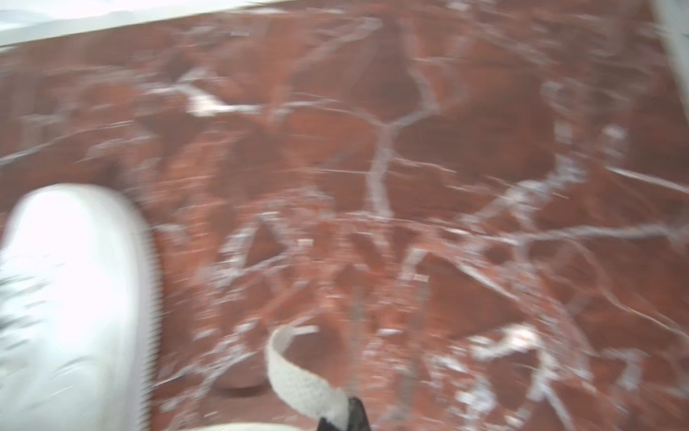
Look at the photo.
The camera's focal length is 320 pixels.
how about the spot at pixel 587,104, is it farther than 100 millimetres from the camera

Yes

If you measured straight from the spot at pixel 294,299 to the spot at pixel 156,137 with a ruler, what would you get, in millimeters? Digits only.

203

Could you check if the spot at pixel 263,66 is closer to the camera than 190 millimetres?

No

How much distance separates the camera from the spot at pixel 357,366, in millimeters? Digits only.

251

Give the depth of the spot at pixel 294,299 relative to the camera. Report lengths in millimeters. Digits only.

266

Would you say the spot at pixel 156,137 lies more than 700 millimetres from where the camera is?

No

